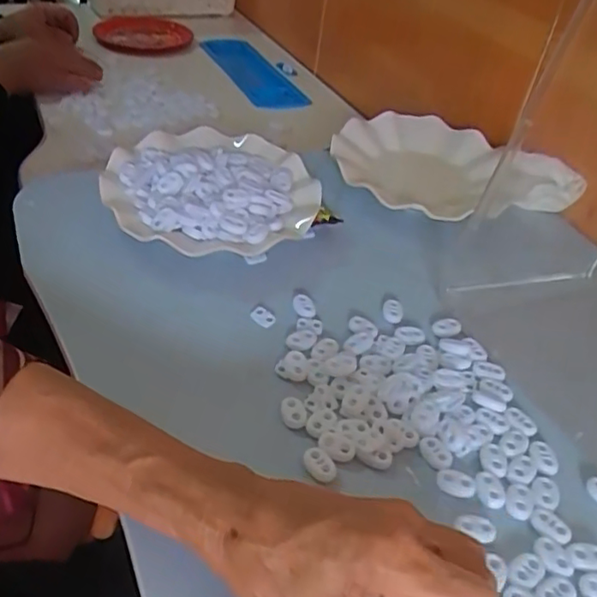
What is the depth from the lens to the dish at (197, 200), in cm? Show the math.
Edges: (99, 186), (322, 198)
Physical size across the line of sight: about 18.9 cm
Size in pixels = sqrt((322 - 99)^2 + (198 - 186)^2) = 223 px
Focal length: about 610 px
Distance from the camera = focal length * physical size / size in pixels = 610 * 18.9 / 223 = 51.7 cm
